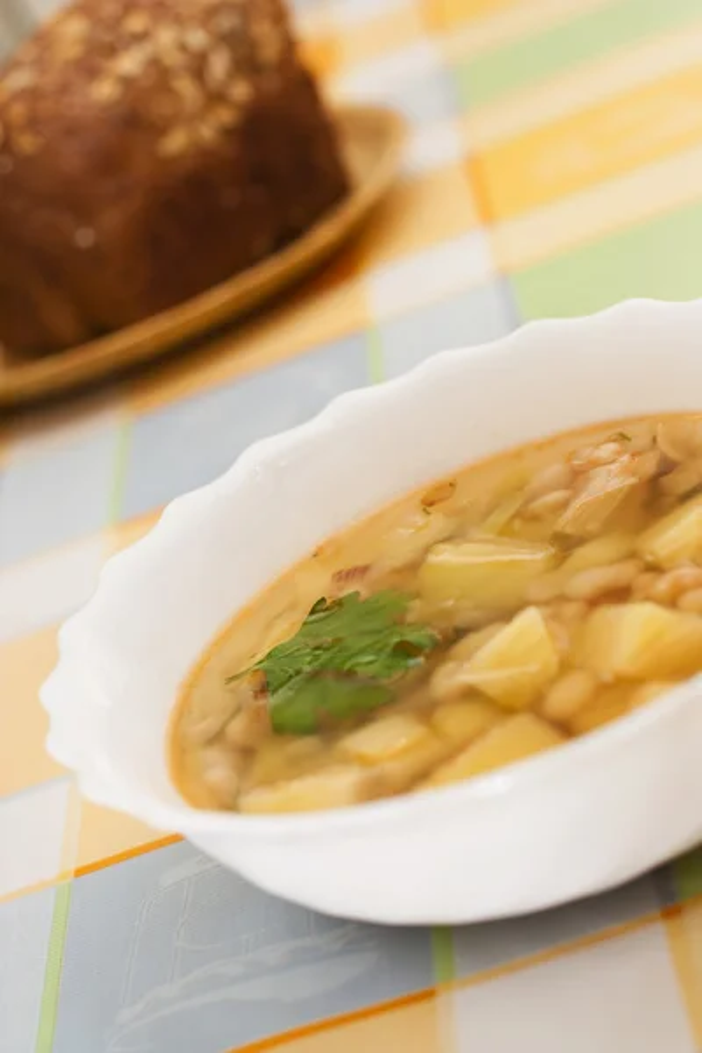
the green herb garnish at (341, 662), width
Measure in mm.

25 mm

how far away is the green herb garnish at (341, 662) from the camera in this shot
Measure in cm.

48.0 cm

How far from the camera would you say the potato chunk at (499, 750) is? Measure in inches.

17.3 in

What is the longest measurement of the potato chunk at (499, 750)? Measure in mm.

27 mm

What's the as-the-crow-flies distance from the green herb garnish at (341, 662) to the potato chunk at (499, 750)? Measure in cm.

5.3 cm

